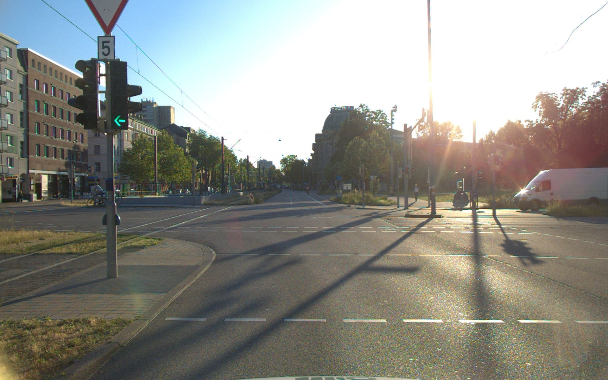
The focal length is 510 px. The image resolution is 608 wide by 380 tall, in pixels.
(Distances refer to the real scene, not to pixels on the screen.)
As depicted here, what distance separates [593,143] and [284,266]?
239 ft

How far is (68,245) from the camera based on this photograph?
14.1 meters

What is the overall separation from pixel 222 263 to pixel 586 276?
6894 millimetres

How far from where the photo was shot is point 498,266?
10.2 metres

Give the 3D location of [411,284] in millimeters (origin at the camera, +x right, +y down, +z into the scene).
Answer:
(1653, 1494, 8248)

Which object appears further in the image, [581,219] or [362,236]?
[581,219]

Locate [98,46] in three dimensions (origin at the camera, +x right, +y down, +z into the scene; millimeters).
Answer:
(-3423, -2178, 8322)

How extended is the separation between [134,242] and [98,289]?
24.2 ft

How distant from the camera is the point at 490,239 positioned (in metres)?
15.4

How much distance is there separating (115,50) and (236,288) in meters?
4.31

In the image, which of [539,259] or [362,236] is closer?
[539,259]

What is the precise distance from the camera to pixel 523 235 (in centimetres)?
1726

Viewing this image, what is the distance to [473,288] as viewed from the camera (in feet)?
26.0

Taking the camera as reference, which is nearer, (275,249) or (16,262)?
(16,262)

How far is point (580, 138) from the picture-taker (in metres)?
72.8

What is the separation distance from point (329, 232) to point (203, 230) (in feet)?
14.8

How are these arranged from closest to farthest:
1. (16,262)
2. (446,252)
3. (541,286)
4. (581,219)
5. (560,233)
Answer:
(541,286), (16,262), (446,252), (560,233), (581,219)

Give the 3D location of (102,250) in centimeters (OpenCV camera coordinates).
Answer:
(-528, 153, 1304)

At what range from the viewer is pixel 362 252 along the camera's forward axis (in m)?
12.3

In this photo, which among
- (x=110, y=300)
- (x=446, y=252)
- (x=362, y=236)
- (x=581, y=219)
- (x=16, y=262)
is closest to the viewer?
(x=110, y=300)

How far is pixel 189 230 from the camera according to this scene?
18.2 metres

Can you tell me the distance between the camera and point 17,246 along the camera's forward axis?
43.7 feet

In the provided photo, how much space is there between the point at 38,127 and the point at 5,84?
1138 centimetres
